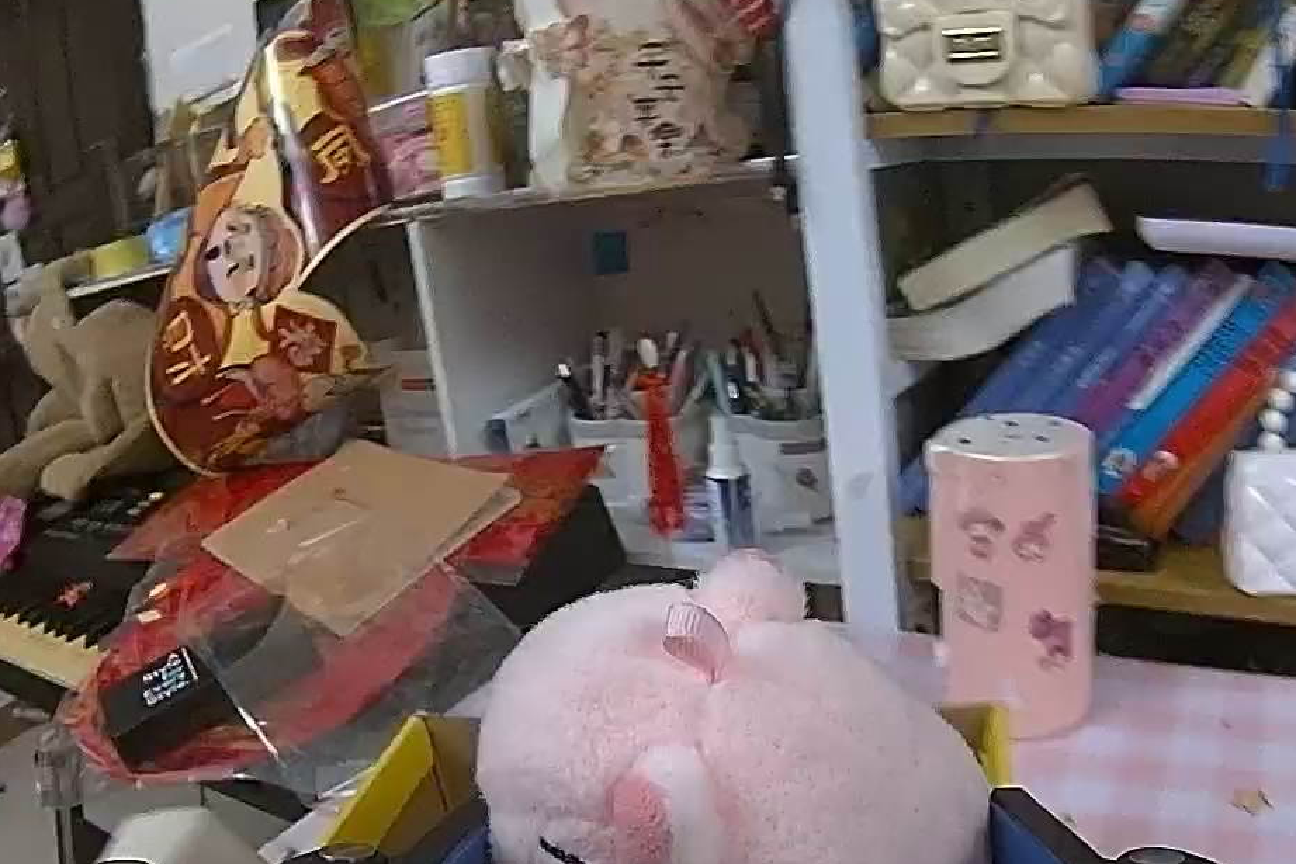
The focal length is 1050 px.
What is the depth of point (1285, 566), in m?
0.571
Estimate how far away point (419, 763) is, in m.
0.409
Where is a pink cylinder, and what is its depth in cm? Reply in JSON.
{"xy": [1008, 579], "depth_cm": 52.2}
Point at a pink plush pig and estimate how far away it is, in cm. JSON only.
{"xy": [742, 829], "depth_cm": 10.8}
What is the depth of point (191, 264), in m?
0.852
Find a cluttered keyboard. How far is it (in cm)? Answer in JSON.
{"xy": [27, 606], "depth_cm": 87.0}
